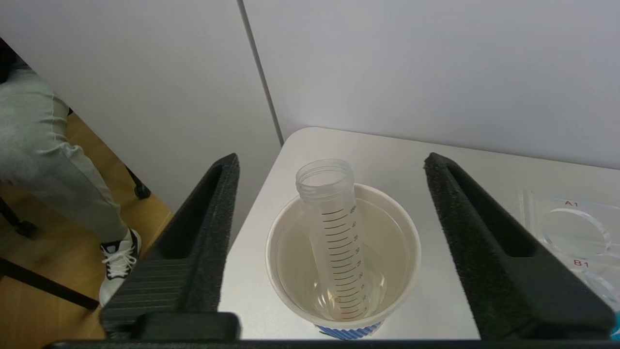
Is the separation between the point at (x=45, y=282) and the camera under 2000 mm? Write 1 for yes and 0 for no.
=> 1
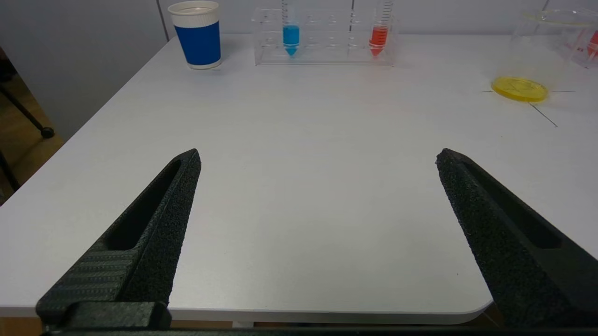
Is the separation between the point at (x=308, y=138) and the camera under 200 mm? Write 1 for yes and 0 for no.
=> 0
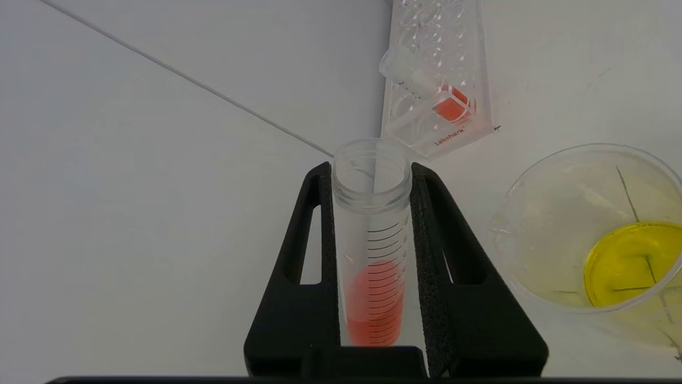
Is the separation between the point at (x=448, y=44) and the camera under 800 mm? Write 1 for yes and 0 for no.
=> 1
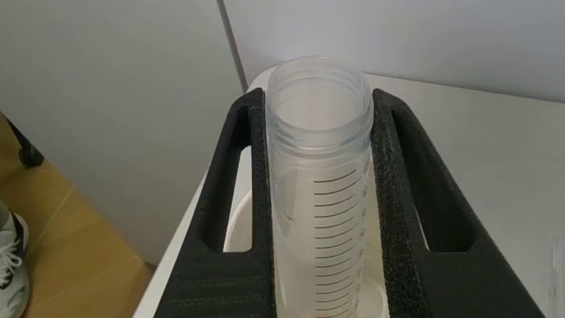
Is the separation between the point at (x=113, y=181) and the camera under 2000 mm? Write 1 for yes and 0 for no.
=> 1
